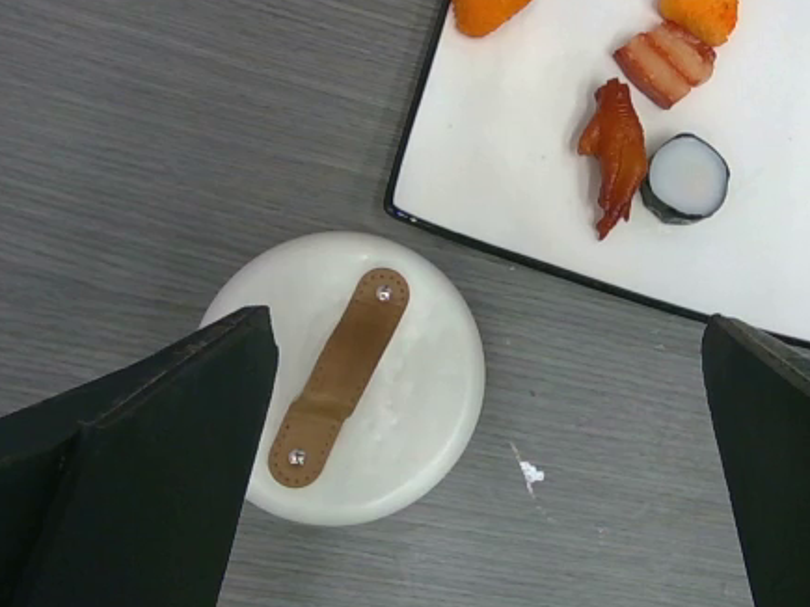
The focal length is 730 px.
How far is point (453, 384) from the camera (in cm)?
26.8
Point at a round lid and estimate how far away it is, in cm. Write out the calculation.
Position in the image: (408, 431)
Endpoints: (317, 235), (388, 515)
Apparent size = √((388 - 317)² + (515 - 235)²) = 289 px
Physical size ≈ 10.4 cm
Distance from the camera = focal length · physical size / apparent size = 730 · 10.4 / 289 = 26.3 cm
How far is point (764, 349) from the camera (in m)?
0.119
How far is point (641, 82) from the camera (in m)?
0.308
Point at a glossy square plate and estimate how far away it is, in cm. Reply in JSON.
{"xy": [801, 108], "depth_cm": 32.7}
